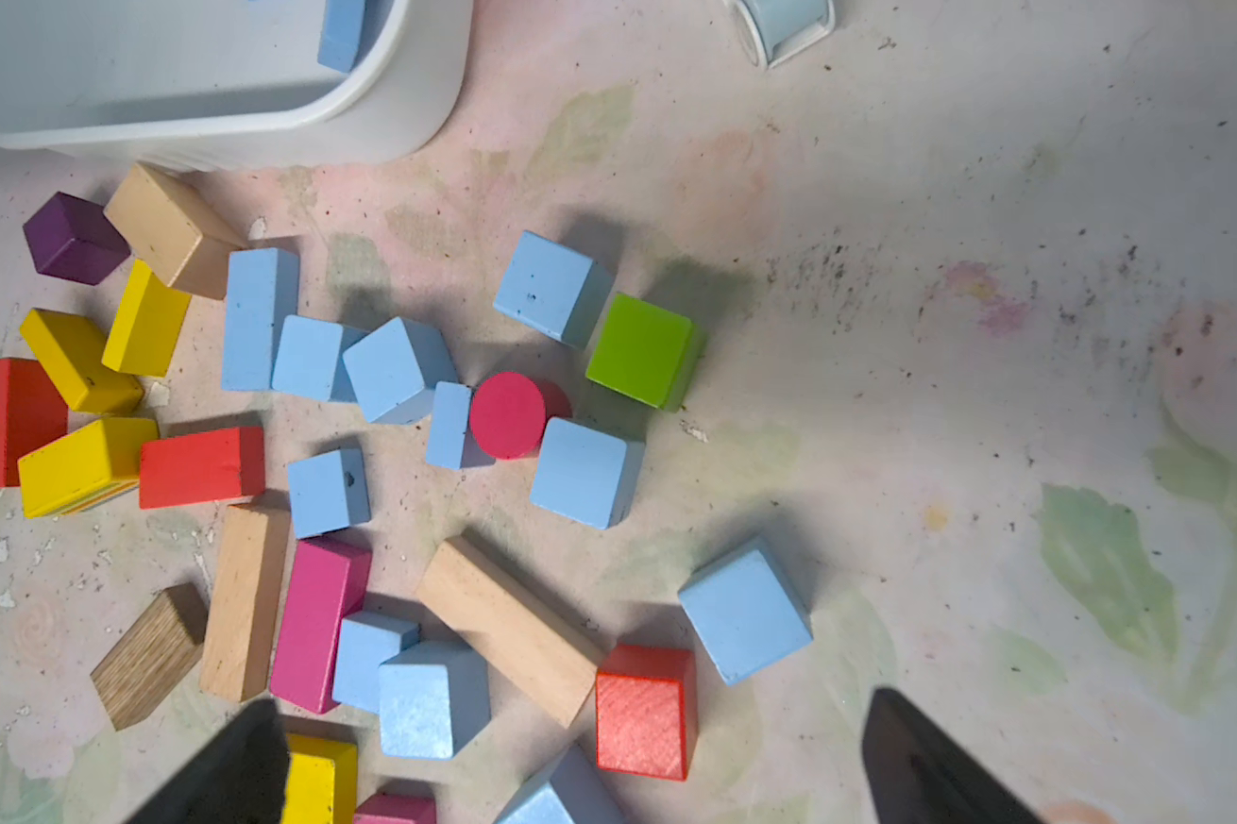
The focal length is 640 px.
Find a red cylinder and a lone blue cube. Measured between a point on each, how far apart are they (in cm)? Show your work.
Red cylinder: pixel (514, 414), depth ≈ 22.9 cm
Lone blue cube: pixel (745, 611), depth ≈ 19.8 cm
Difference across the image ≈ 9.2 cm
Depth difference = 22.9 - 19.8 = 3.1 cm
Straight-line distance = sqrt(difference across the image^2 + depth difference^2) = sqrt(9.2^2 + 3.1^2) = 9.7 cm
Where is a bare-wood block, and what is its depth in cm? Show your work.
Position in the image: (174, 230)
Edge pixels: (123, 181), (226, 282)
Size in the image = sqrt((226 - 123)^2 + (282 - 181)^2) = 144 px
True size ≈ 6.6 cm
Distance from the camera = focal length * true size / size in the image = 640 * 6.6 / 144 = 29.3 cm
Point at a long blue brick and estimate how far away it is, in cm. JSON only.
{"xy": [261, 318], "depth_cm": 29.0}
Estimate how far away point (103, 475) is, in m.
0.293
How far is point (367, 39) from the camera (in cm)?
30.1
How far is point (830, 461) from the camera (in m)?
0.222
